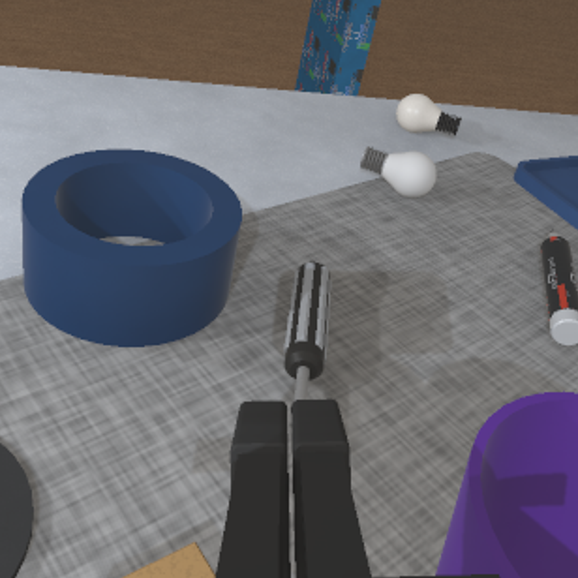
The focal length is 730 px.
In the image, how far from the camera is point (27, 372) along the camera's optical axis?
323 millimetres

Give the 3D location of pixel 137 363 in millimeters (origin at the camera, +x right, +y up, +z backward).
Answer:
(-70, -34, -339)

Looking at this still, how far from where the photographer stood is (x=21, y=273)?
375mm

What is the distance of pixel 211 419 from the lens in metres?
0.32

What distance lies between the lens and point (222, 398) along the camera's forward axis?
33.2 cm

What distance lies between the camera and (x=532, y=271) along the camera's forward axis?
465mm

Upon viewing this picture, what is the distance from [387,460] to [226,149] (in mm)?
281

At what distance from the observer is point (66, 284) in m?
0.33

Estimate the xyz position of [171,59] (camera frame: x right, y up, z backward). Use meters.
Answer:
(-0.413, 0.808, -2.509)

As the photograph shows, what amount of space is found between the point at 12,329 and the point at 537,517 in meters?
0.24

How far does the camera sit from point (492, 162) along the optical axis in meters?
0.58

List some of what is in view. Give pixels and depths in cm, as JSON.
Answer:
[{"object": "screwdriver", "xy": [308, 325], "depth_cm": 35.2}, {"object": "marker", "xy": [562, 291], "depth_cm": 42.0}, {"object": "bulb", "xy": [402, 169], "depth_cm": 49.2}]

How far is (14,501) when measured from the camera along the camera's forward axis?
10.60 inches

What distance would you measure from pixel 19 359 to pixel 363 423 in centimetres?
15.6
